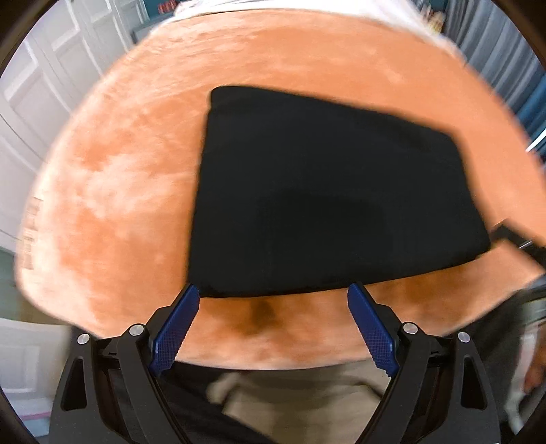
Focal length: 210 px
Could you check which is nearer to the camera, the surface at x=154, y=188 or the surface at x=198, y=318?
1. the surface at x=154, y=188
2. the surface at x=198, y=318
Answer: 2. the surface at x=198, y=318
Could you check which is nearer to the camera, the surface at x=317, y=167 or the surface at x=260, y=401?
1. the surface at x=317, y=167
2. the surface at x=260, y=401
Answer: 1. the surface at x=317, y=167
How far from the surface at x=260, y=401 is the surface at x=198, y=318?
1. 217.0cm
2. 114.2cm
3. 60.1cm
Answer: 3. 60.1cm
From where this photo was taken, how far away is the surface at x=275, y=366?
1. 16.4cm
2. 33.8cm
3. 7.9cm
4. 3.8cm
Answer: 1. 16.4cm
Estimate depth: the surface at x=102, y=271.
1. 11.4cm
2. 17.8cm
Answer: 2. 17.8cm
what depth is the surface at x=166, y=302 at
1. 32.0cm
2. 17.3cm
Answer: 2. 17.3cm
Find the distance between the surface at x=275, y=366 and the surface at x=317, y=167.
1. 18.2cm
2. 76.4cm
3. 8.9cm
4. 37.3cm
Answer: 1. 18.2cm
